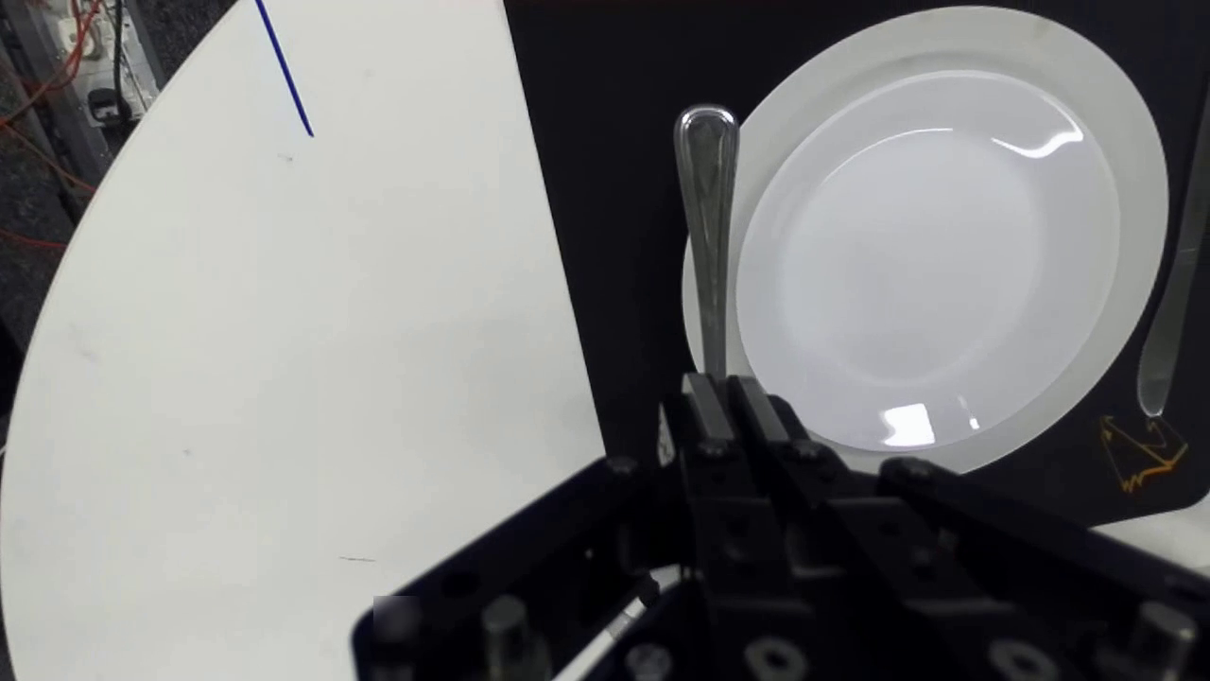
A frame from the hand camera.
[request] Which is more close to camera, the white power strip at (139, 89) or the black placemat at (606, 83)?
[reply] The black placemat.
